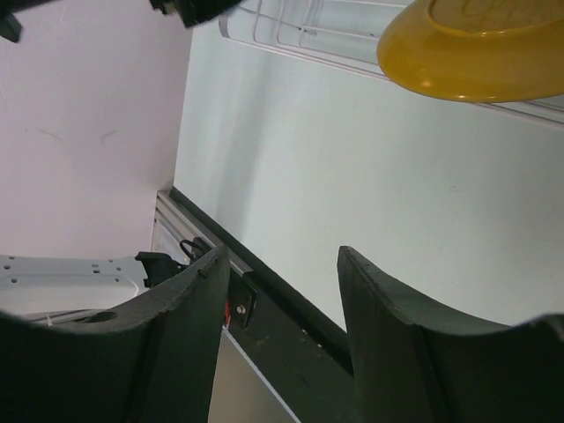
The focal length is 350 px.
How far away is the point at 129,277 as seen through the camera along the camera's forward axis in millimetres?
460

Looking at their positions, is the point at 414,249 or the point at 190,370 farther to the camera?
the point at 414,249

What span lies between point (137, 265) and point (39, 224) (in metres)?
0.336

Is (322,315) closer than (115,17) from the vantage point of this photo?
Yes

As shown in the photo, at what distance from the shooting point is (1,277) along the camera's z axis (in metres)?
0.358

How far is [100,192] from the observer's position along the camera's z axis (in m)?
0.713

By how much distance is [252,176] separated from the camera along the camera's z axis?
0.517 metres

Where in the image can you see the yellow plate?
[481,48]

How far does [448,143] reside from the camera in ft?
0.952

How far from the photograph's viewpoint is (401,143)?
12.76 inches

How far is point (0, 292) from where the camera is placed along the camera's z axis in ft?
1.161

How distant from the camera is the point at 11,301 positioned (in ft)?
1.208

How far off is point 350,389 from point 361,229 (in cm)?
18.4

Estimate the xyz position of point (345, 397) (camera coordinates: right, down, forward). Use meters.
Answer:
(0.069, 0.212, 0.394)

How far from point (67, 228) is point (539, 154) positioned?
785mm

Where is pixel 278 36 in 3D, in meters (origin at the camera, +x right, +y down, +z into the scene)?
(-0.010, -0.230, 0.446)

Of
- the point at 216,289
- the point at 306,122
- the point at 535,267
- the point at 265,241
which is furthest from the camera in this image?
the point at 265,241

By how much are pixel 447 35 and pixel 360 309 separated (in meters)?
0.160
